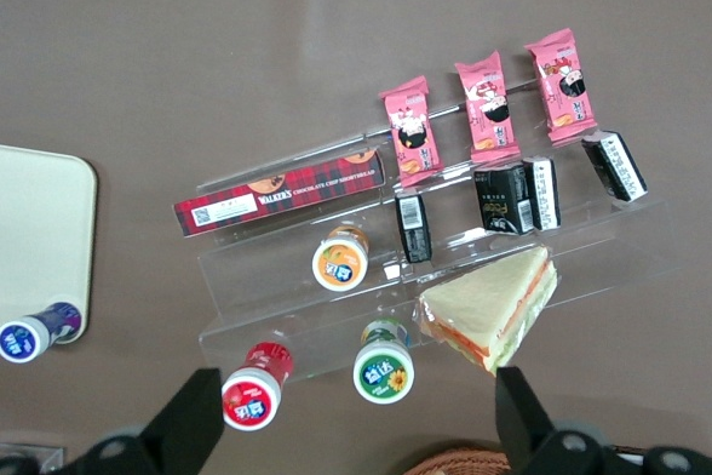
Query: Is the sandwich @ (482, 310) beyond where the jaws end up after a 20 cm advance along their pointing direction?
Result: yes
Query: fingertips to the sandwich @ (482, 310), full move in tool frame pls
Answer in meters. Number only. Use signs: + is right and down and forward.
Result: (0.088, 0.068, 0.253)
